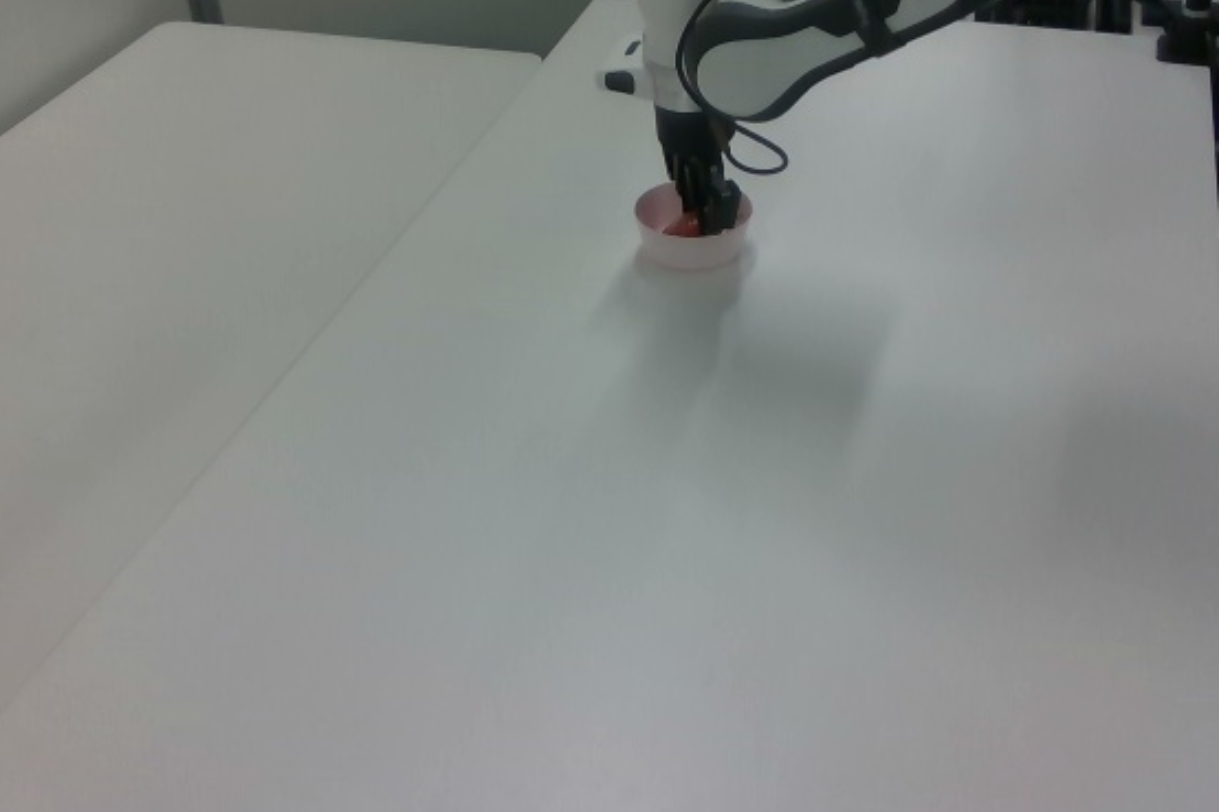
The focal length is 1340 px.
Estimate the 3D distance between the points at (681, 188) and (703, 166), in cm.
8.7
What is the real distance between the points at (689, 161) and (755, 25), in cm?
26.3
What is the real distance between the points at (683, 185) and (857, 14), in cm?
37.1
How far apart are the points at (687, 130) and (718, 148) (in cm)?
3.8
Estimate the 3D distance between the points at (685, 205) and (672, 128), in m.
0.14
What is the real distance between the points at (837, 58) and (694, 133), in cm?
22.9
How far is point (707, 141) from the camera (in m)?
1.23
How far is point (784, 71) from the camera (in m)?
1.03
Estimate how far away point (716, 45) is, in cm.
103.8
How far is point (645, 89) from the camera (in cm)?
121.0
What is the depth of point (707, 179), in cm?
125.9
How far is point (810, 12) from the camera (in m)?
1.00
